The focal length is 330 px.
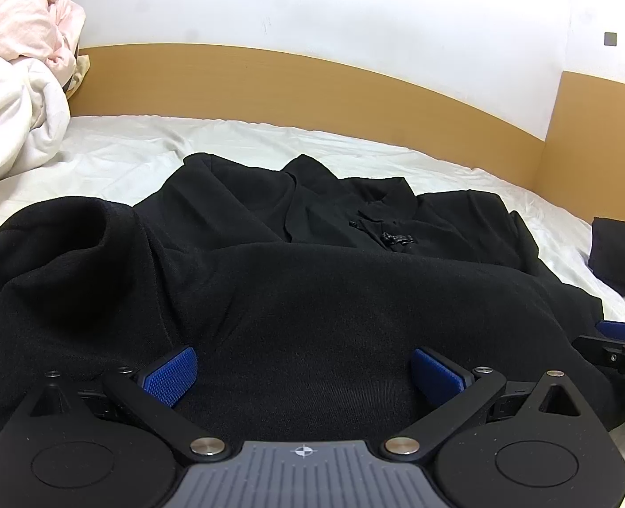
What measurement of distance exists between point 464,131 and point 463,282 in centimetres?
95.1

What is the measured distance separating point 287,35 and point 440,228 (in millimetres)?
730

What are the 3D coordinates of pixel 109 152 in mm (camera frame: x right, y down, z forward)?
(-333, -170, 457)

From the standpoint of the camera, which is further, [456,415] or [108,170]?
[108,170]

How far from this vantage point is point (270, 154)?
1.902ft

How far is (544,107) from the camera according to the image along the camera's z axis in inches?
35.12

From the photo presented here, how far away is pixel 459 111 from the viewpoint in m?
0.892

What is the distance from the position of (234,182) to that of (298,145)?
41.2cm

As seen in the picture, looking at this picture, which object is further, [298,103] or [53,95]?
[298,103]

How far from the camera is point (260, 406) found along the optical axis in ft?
0.392

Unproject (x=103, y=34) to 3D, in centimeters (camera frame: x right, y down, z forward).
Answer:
(-58.6, -63.5, 64.8)

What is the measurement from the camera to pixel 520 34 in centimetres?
76.0

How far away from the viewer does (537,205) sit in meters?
0.806

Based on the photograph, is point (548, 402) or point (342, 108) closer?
point (548, 402)

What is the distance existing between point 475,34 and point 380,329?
106.6cm

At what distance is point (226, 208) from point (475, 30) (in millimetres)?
1017

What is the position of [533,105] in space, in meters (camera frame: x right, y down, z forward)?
(0.776, -0.525, 0.889)

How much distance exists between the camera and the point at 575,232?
0.643 m

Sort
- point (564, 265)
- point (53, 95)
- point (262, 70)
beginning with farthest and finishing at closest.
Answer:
point (262, 70), point (564, 265), point (53, 95)

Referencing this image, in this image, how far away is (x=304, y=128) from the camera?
0.880 m

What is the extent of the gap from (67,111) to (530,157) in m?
1.304

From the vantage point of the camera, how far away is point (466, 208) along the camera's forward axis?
1.205 feet

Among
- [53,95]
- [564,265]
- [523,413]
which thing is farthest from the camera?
[564,265]
